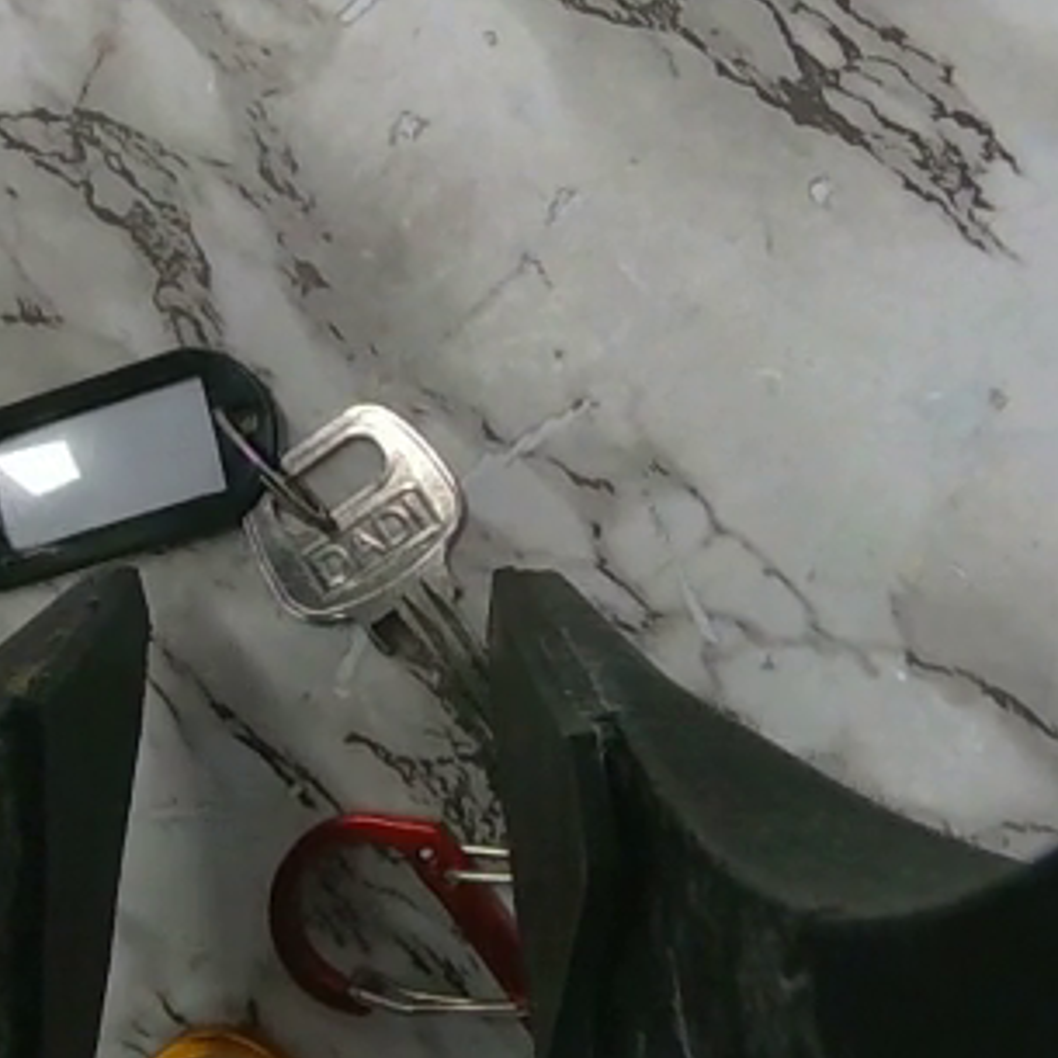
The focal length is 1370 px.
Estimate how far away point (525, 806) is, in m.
0.12
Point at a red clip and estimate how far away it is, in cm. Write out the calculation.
Pixel: (452, 868)
Opposite edges: (394, 815), (398, 1010)
Size in pixels = sqrt((398 - 394)^2 + (1010 - 815)^2) = 195 px
True size ≈ 2.3 cm
Depth = focal length * true size / size in pixels = 1370 * 2.3 / 195 = 16.2 cm
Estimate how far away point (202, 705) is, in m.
0.16
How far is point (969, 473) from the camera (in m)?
0.15
